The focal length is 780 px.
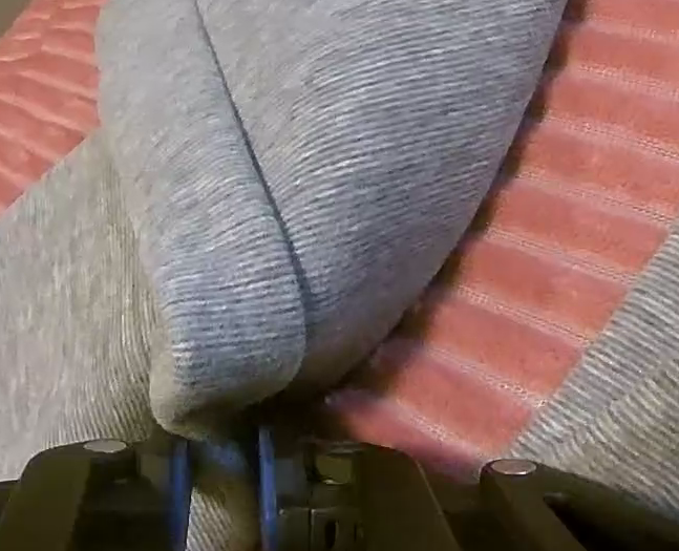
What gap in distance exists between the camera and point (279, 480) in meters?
0.097

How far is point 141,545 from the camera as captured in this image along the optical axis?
3.53 inches

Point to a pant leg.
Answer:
(356, 21)

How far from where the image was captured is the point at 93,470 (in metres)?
0.089

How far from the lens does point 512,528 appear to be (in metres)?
0.078

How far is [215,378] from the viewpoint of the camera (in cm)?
12.3

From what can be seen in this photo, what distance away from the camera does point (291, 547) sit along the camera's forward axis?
9.0cm
